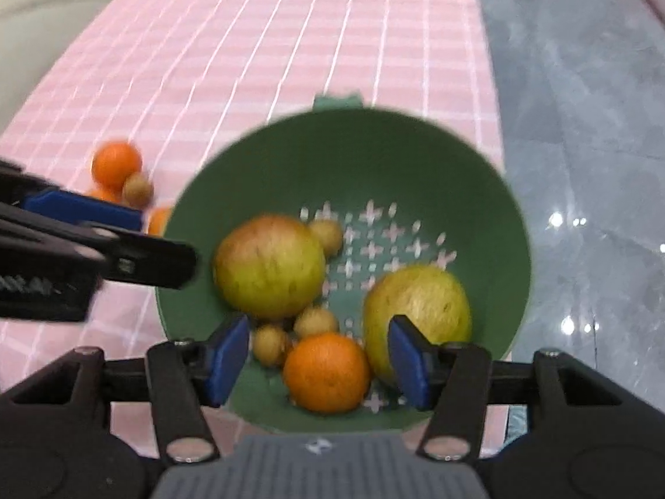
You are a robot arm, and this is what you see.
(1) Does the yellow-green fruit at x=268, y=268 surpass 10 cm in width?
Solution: no
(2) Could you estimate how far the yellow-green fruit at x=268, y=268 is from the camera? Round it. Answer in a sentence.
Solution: The camera is separated from the yellow-green fruit at x=268, y=268 by 24 cm.
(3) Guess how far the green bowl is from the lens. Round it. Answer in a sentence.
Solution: From where the picture was taken, the green bowl is about 30 cm away.
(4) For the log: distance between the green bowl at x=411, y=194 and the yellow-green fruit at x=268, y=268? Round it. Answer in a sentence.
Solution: Going straight from the green bowl at x=411, y=194 to the yellow-green fruit at x=268, y=268 covers 11 cm.
